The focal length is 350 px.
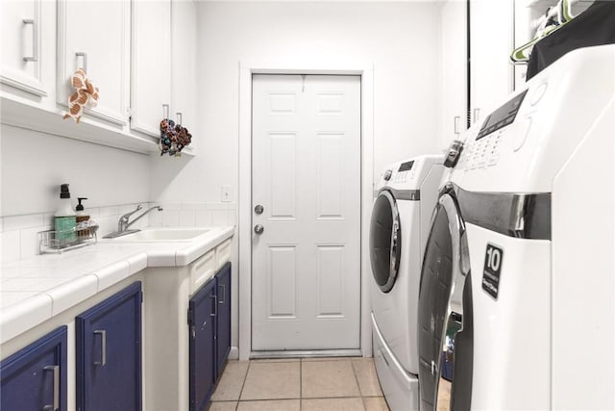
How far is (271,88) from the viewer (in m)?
2.53

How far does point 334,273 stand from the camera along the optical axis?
255 centimetres

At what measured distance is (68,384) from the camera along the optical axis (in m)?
0.91

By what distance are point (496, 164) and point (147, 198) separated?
7.51 ft

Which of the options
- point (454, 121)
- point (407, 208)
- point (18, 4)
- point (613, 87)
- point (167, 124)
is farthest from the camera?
point (454, 121)

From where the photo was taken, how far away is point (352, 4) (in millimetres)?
2475

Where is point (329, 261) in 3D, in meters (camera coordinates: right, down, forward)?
(0.16, 0.41, 2.55)

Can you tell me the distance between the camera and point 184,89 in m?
2.19

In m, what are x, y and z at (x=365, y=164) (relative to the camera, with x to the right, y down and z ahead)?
(0.42, -0.30, 2.48)

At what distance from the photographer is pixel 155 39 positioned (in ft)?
5.95

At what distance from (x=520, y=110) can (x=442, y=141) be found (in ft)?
6.52

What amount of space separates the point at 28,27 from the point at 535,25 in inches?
73.1

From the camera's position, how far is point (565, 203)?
50cm

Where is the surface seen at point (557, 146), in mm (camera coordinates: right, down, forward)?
(359, -84, 499)

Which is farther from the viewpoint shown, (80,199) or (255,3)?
(255,3)

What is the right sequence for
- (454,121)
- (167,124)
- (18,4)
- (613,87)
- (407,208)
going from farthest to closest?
(454,121), (167,124), (407,208), (18,4), (613,87)

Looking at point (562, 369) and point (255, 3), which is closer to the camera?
point (562, 369)

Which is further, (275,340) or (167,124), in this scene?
(275,340)

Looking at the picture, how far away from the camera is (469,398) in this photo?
0.63m

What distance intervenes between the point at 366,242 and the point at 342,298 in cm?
46

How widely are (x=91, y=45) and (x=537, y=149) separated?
1.46 m

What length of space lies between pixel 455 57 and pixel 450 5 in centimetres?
40

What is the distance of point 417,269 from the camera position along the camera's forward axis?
1472 millimetres
